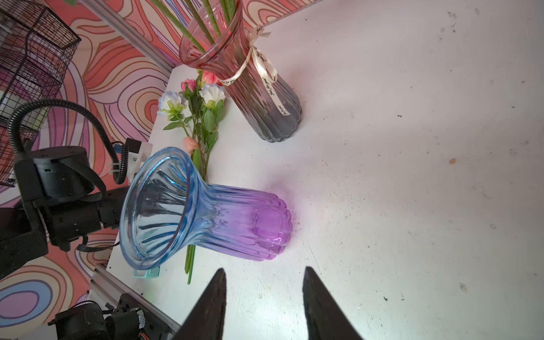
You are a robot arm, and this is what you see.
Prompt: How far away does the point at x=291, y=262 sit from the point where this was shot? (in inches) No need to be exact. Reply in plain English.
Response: From the viewpoint of this photo, the point at x=291, y=262 is 12 inches away.

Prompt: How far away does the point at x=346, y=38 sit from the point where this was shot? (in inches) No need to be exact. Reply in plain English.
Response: From the viewpoint of this photo, the point at x=346, y=38 is 15 inches away.

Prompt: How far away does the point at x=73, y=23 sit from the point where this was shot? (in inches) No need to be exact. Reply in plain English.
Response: From the viewpoint of this photo, the point at x=73, y=23 is 22 inches away.

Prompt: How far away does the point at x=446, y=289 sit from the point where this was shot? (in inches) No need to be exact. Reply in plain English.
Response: From the viewpoint of this photo, the point at x=446, y=289 is 8 inches away.

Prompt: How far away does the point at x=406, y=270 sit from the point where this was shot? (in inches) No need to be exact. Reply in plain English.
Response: From the viewpoint of this photo, the point at x=406, y=270 is 9 inches away.

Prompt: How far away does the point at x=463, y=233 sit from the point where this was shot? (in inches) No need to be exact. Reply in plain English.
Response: From the viewpoint of this photo, the point at x=463, y=233 is 9 inches away.

